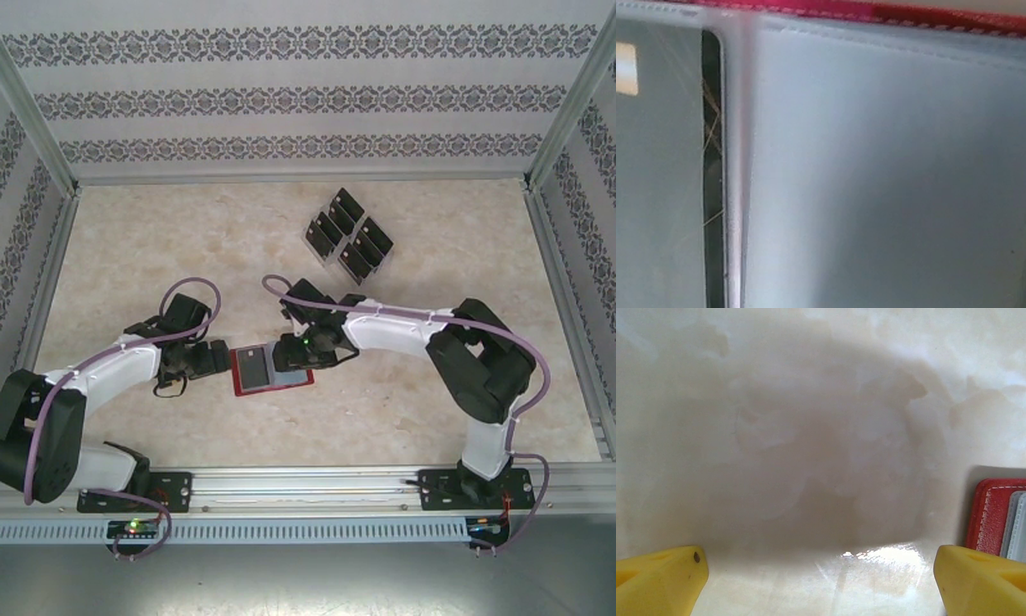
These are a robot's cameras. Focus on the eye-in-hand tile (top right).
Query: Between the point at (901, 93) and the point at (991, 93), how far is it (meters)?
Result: 0.016 meters
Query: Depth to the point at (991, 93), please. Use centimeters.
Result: 7.8 centimeters
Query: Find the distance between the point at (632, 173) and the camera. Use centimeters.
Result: 12.6 centimeters
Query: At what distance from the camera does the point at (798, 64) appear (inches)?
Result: 3.8 inches
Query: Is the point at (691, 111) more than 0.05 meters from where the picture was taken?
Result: yes
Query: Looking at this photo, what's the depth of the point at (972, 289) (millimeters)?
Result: 88 millimeters
